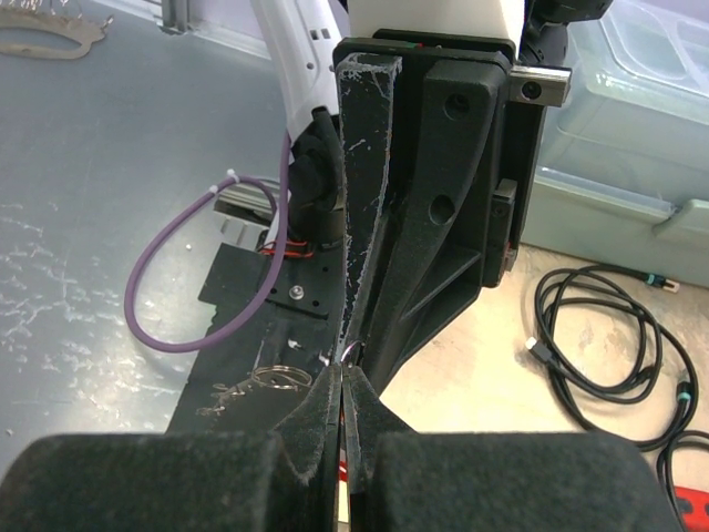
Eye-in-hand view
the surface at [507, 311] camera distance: 50.6 cm
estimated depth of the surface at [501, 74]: 14.3 cm
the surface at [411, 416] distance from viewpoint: 41.7 cm
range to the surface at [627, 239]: 52.7 cm
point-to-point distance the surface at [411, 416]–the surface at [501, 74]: 33.2 cm
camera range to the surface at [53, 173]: 45.7 cm
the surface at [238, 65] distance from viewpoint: 61.4 cm
